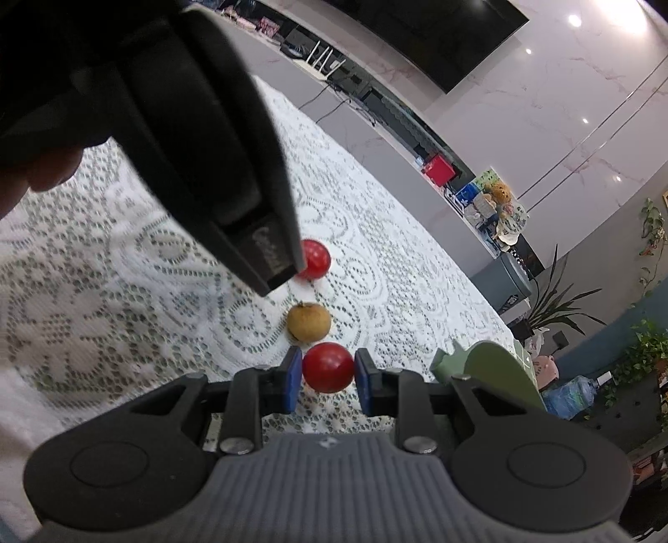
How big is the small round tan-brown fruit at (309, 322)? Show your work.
Actual size ≈ 2.8 cm
Opposite edges: (287, 322), (331, 322)
Apparent size = 331 - 287 = 44 px
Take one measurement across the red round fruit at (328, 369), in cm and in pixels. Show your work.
Actual size ≈ 2.6 cm
Opposite edges: (328, 342), (328, 393)
Apparent size = 393 - 342 = 51 px
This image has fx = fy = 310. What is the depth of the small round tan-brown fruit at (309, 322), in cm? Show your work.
Distance from the camera = focal length × actual size / apparent size = 310 × 2.8 / 44 = 19.7 cm
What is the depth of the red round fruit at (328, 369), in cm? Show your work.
Distance from the camera = focal length × actual size / apparent size = 310 × 2.6 / 51 = 15.8 cm
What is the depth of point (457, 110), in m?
1.402
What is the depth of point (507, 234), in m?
1.560
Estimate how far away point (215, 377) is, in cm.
14.9
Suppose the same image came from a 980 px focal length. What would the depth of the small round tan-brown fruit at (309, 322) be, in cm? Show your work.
Distance from the camera = focal length × actual size / apparent size = 980 × 2.8 / 44 = 62.4 cm
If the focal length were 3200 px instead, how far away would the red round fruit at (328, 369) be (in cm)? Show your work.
Distance from the camera = focal length × actual size / apparent size = 3200 × 2.6 / 51 = 163.1 cm
